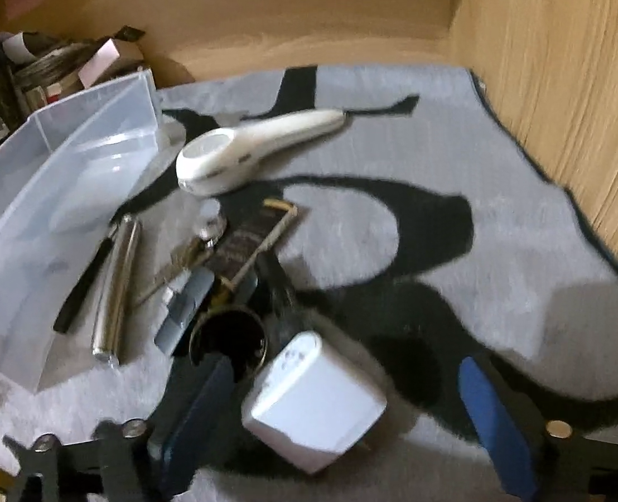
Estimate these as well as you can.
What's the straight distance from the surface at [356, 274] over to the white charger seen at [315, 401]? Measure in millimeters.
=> Roughly 87 mm
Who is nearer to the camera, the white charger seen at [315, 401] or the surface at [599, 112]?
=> The white charger seen at [315, 401]
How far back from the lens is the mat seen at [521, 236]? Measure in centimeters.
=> Roughly 17.3 cm
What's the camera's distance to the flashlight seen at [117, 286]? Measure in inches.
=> Roughly 6.7 in
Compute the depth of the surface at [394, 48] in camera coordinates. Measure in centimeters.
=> Roughly 40.9 cm
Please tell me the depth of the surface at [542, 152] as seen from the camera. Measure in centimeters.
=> Roughly 21.3 cm
